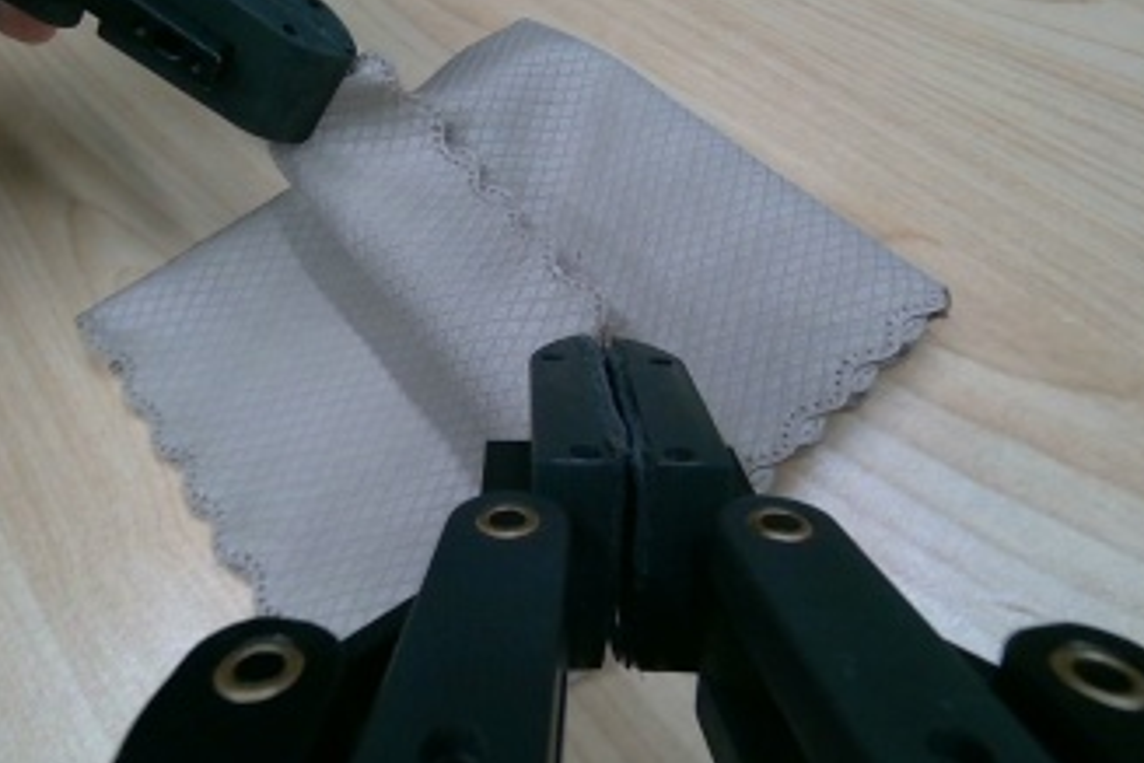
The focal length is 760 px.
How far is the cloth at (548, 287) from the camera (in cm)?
15.3
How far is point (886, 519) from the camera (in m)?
0.13
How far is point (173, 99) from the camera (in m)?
0.21
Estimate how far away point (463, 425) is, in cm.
13.1
